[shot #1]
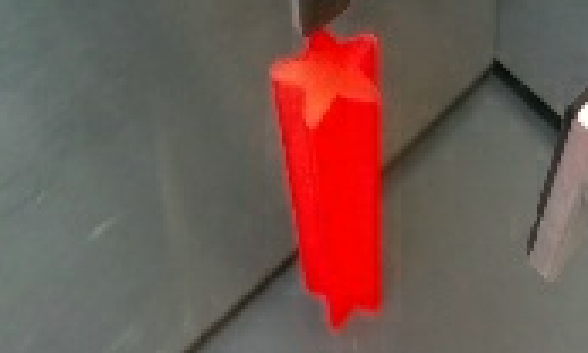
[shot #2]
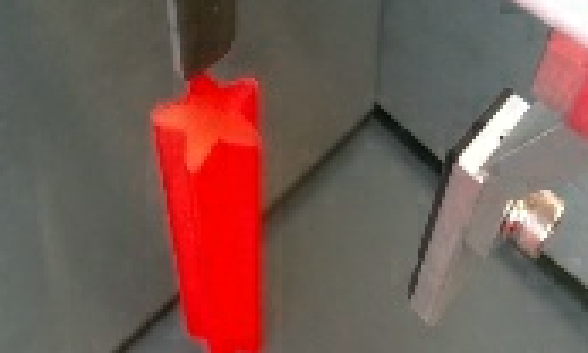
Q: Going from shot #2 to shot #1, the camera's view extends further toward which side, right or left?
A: Left.
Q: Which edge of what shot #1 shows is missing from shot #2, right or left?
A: Left.
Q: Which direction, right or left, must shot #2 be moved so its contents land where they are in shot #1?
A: Right.
